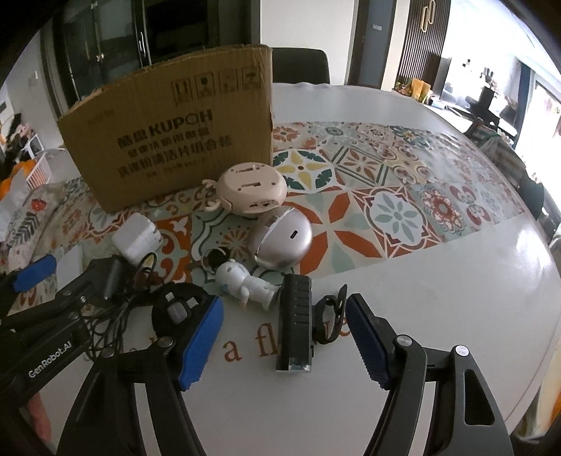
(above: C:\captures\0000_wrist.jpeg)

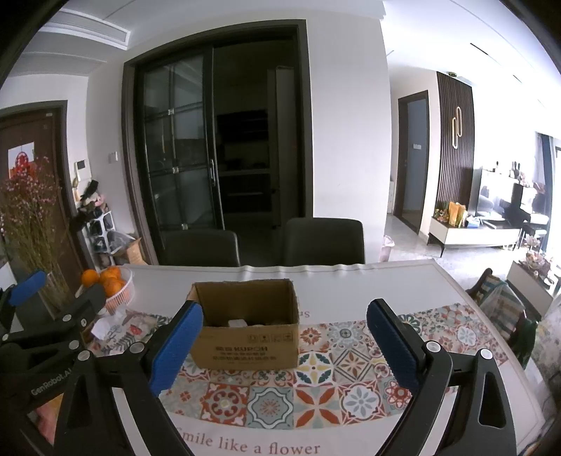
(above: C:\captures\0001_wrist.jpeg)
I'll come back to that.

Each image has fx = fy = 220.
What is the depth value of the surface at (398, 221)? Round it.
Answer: 333 centimeters.
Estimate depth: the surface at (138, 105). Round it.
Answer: 129 centimeters.
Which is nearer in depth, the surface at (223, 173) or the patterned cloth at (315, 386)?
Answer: The patterned cloth at (315, 386).
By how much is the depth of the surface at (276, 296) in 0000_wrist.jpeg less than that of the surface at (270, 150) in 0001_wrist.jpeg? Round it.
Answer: 147 centimeters.
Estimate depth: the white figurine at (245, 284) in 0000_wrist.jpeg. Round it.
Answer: 16 centimeters.
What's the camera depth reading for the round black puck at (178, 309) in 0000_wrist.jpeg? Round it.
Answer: 14 centimeters.
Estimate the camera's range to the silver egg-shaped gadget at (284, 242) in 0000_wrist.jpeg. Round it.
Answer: 17 centimeters.
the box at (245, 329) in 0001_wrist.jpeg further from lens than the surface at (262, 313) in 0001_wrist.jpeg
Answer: No.
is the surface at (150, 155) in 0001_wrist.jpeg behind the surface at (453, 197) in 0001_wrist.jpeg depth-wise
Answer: No.
